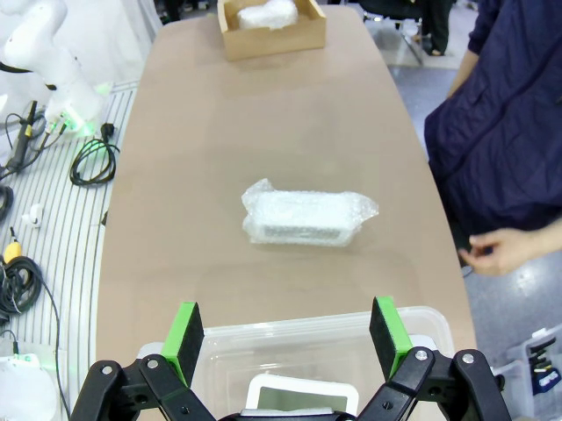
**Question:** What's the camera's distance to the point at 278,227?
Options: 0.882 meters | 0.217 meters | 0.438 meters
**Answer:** 0.438 meters

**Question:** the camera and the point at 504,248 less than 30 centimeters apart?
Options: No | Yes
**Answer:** No

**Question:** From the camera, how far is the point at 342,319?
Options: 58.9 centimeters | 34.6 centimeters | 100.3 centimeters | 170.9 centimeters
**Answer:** 34.6 centimeters

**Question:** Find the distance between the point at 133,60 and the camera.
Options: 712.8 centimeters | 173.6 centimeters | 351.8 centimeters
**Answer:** 173.6 centimeters

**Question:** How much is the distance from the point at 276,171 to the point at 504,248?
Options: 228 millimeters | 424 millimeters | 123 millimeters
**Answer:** 424 millimeters

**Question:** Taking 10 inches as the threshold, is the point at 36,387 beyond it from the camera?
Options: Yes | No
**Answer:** Yes

